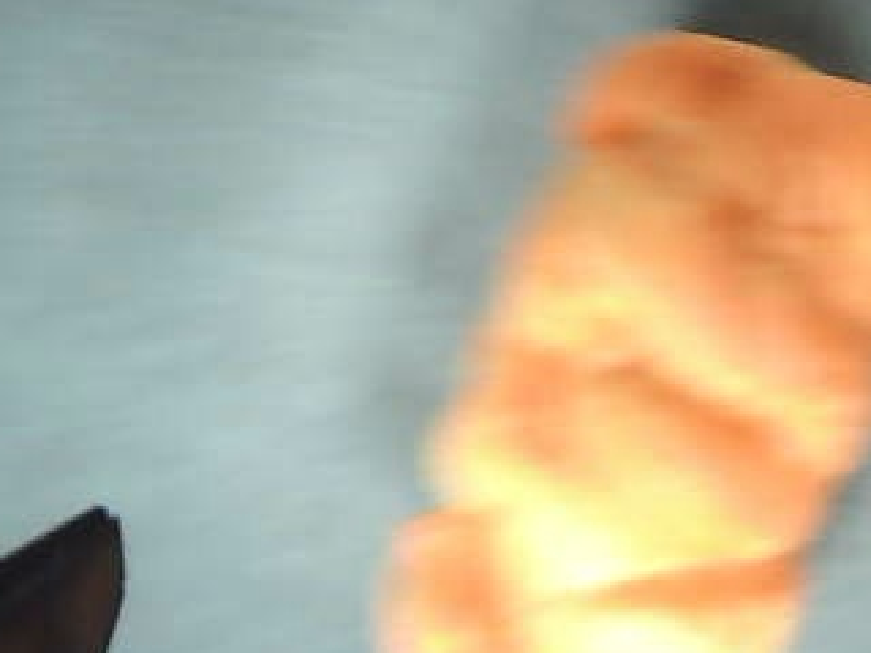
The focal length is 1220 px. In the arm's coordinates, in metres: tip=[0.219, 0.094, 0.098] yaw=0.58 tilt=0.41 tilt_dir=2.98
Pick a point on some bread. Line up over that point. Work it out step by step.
Bread: at (670, 401)
Where the gripper would land: (635, 455)
Error right in the picture ≈ 0.004 m
Error up in the picture ≈ 0.007 m
Picture right, in the arm's axes = (cos(yaw), sin(yaw)) = (cos(0.58), sin(0.58)) = (0.836, 0.548)
Picture up, in the arm's axes = (-sin(yaw), cos(yaw)) = (-0.548, 0.836)
Move = error right * picture right + error up * picture up = 0.004 * (0.836, 0.548) + 0.007 * (-0.548, 0.836) = (0.000, 0.008) m
Target = tip + move = (0.219, 0.094) + (0.000, 0.008) = (0.219, 0.102) m
Length of the move = sqrt(0.000^2 + 0.008^2) = 0.008 m
Lined up before moving (within 0.02 m)? 0.008 < 0.02, so yes
